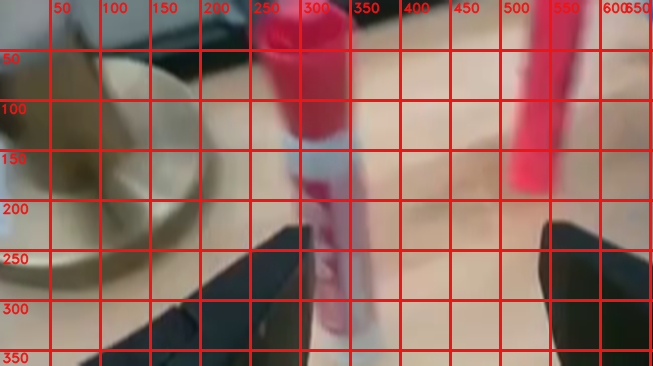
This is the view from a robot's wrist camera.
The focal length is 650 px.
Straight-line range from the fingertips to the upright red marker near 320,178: 3.8 cm.
